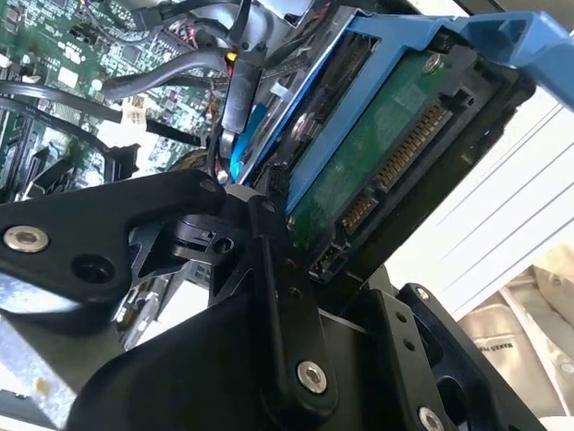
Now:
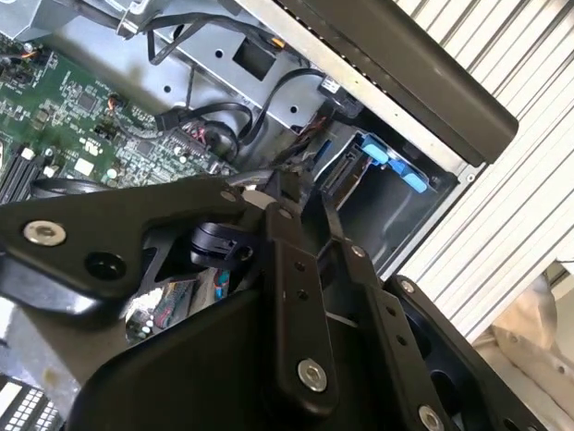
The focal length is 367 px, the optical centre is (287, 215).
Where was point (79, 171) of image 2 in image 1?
[64, 83]
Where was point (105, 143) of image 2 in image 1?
[87, 49]
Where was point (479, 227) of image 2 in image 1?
[528, 155]
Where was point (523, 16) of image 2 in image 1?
out of view
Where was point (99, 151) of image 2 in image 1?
[81, 58]
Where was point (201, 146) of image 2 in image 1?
[193, 51]
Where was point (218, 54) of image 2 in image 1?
out of view
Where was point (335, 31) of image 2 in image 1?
out of view
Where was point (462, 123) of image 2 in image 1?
out of view
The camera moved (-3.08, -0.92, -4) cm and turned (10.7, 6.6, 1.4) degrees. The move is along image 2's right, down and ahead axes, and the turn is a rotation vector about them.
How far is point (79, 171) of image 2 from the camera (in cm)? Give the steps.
Same point in image 1: (64, 83)
Lens distortion: small
Corrected for the turn = (64, 83) rotated by (-10.7, -6.6, -1.4) degrees = (12, 155)
Parallax in x = 12 − 79 = -67 px
Pixels from centre = 12 − 287 = -275 px
Depth = (focal length × move right − pixels from centre × move ahead) ÷ parallax = (367 × (-3.08) − (-275) × (-4)) ÷ (-67) = (-1130.36 − 1100) ÷ (-67) = -2230.36 ÷ (-67) = 33.3 cm
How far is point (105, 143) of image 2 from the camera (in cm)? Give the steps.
Same point in image 1: (87, 49)
Lens distortion: small
Corrected for the turn = (87, 49) rotated by (-10.7, -6.6, -1.4) degrees = (40, 123)
Parallax in x = 40 − 105 = -65 px
Pixels from centre = 40 − 287 = -247 px
Depth = (focal length × move right − pixels from centre × move ahead) ÷ parallax = (367 × (-3.08) − (-247) × (-4)) ÷ (-65) = (-1130.36 − 988) ÷ (-65) = -2118.36 ÷ (-65) = 32.6 cm
